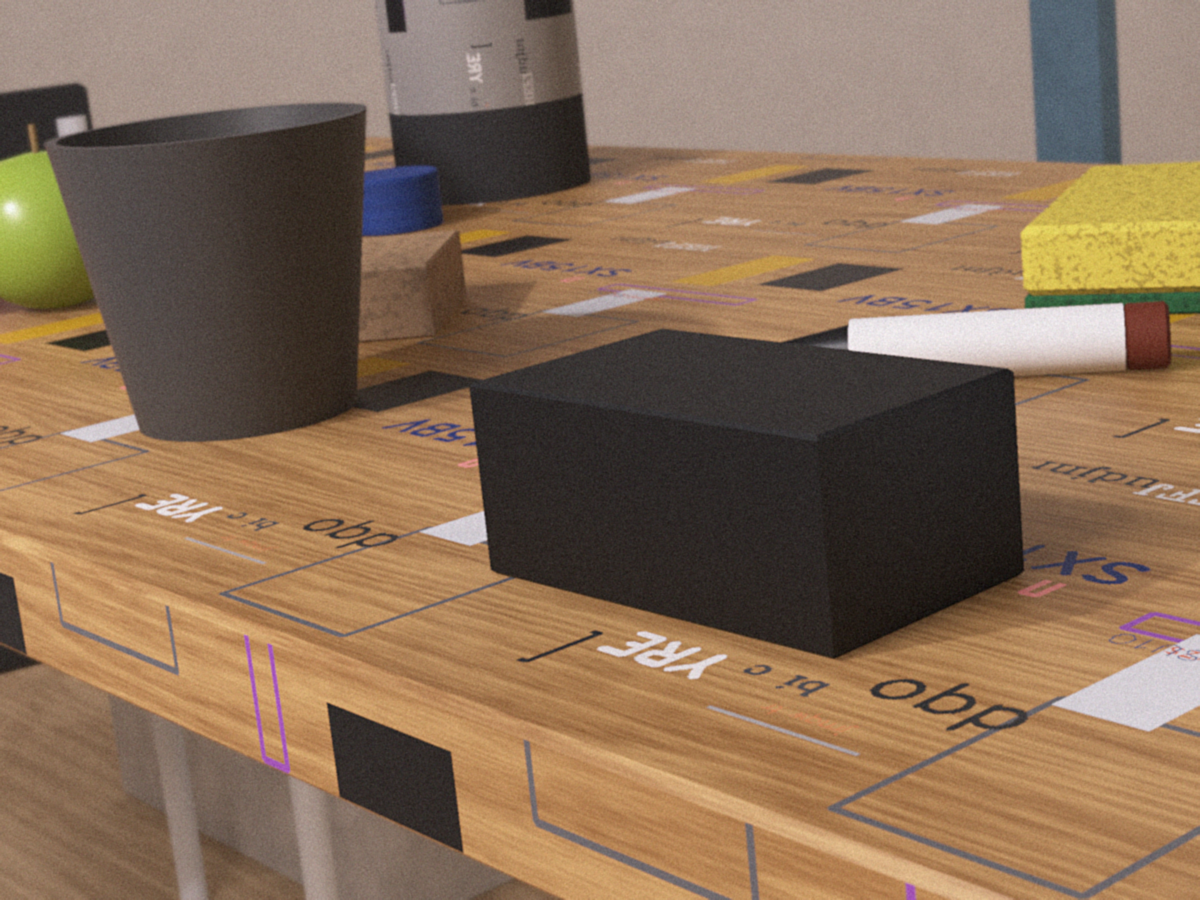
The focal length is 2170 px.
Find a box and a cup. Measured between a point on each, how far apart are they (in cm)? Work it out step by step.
Box: at (754, 483), depth ≈ 36.3 cm
Cup: at (225, 262), depth ≈ 53.9 cm
Gap in the image plane ≈ 13.0 cm
Depth gap = 53.9 − 36.3 = 17.6 cm
Distance = √(gap in the image plane² + depth gap²) = √(13.0² + 17.6²) = 21.9 cm
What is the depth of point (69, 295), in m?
0.771
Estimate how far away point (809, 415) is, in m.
0.364
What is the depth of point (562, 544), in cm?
40.6
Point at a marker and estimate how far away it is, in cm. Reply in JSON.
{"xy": [1019, 338], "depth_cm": 53.1}
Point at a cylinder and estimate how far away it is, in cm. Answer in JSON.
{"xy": [401, 200], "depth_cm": 87.6}
